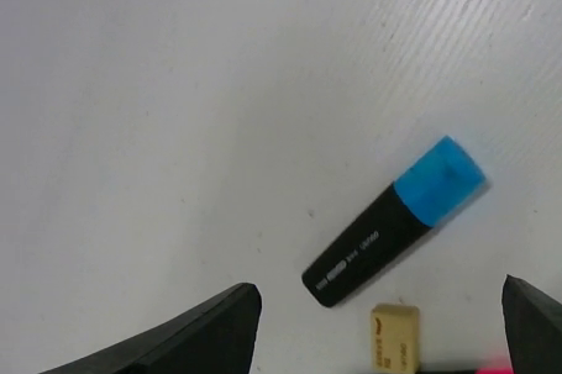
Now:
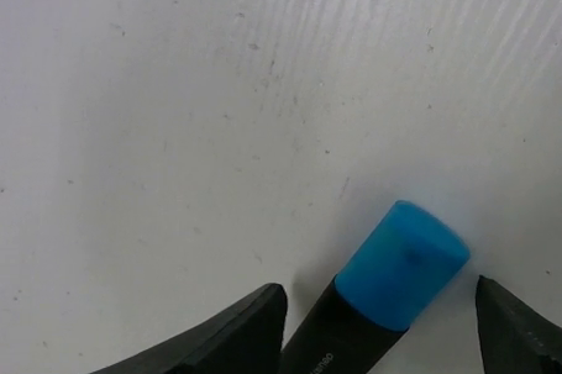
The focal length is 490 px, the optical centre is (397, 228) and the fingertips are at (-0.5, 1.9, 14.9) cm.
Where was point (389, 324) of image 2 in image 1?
[422, 217]
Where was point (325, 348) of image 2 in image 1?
[374, 228]
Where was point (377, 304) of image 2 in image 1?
[418, 200]
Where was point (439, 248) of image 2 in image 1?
[466, 171]
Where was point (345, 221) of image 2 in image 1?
[410, 147]
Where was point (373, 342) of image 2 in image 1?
[408, 229]
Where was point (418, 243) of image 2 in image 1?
[454, 164]
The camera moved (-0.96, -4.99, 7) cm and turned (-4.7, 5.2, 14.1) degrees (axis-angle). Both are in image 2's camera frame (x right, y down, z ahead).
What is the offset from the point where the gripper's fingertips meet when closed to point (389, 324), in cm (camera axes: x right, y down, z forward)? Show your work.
Same point in image 1: (422, 217)
Lens distortion: small
With the camera's turn undone = (422, 217) rotated by (4.7, -5.2, -14.1) degrees = (370, 177)
Shift in y = 177 - 324 = -147 px
Pixels from centre = 177 - 228 = -51 px
Depth = (focal length * move down - pixels from centre * move ahead) / shift = (490 * (-4.99) - (-51) * 7) / (-147) = (-2445.1 - (-357)) / (-147) = -2088.1 / (-147) = 14.2 cm
Right of the camera = (x - centre x) * depth / focal length = (389 - 397) * 14.2 / 490 = -0.2 cm
Down from the camera = (y - centre y) * depth / focal length = (324 - 228) * 14.2 / 490 = 2.8 cm
Offset = (right, down, depth) - fingertips = (-0.2, 2.8, 14.2) - (-0.5, 1.9, 14.9) = (0.3, 0.9, -0.7) cm
Between the fingers? yes
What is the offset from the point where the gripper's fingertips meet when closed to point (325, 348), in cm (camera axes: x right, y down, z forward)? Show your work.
Same point in image 1: (374, 228)
Lens distortion: small
With the camera's turn undone = (374, 228) rotated by (4.7, -5.2, -14.1) degrees = (325, 199)
Shift in y = 199 - 348 = -149 px
Pixels from centre = 199 - 228 = -29 px
Depth = (focal length * move down - pixels from centre * move ahead) / shift = (490 * (-4.99) - (-29) * 7) / (-149) = (-2445.1 - (-203)) / (-149) = -2242.1 / (-149) = 15.0 cm
Right of the camera = (x - centre x) * depth / focal length = (325 - 397) * 15.0 / 490 = -2.2 cm
Down from the camera = (y - centre y) * depth / focal length = (348 - 228) * 15.0 / 490 = 3.7 cm
Offset = (right, down, depth) - fingertips = (-2.2, 3.7, 15.0) - (-0.5, 1.9, 14.9) = (-1.7, 1.8, 0.1) cm
Between the fingers? maybe
